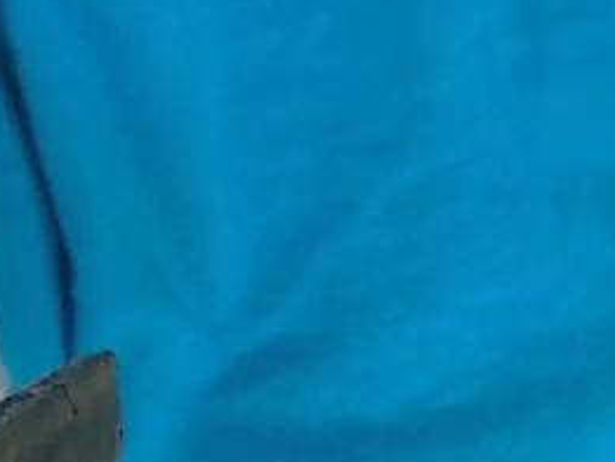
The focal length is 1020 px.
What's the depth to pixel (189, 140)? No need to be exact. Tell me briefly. I'd say 0.20 m.
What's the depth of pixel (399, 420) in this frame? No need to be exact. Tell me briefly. It's roughly 0.23 m from the lens.
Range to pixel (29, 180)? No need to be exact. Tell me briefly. Around 0.18 m.
